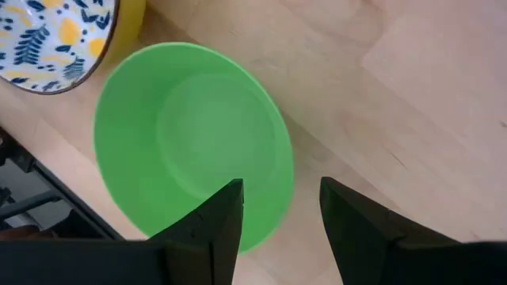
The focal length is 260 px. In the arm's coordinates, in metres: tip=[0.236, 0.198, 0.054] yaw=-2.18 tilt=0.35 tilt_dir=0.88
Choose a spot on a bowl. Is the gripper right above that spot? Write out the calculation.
Bowl: pixel (191, 130)
Where the gripper would land: (301, 150)
Error right in the picture ≈ -0.074 m
Error up in the picture ≈ 0.007 m
Picture right, in the arm's axes = (cos(yaw), sin(yaw)) = (cos(-2.18), sin(-2.18)) = (-0.572, -0.820)
Picture up, in the arm's axes = (-sin(yaw), cos(yaw)) = (0.820, -0.572)
Move = error right · picture right + error up · picture up = -0.074 · (-0.572, -0.820) + 0.007 · (0.820, -0.572) = (0.048, 0.057) m
Target = tip + move = (0.236, 0.198) + (0.048, 0.057) = (0.284, 0.255) m
Distance to move = √(0.048² + 0.057²) = 0.075 m
Lined up (within 0.02 m)? 0.075 ≥ 0.02, so no
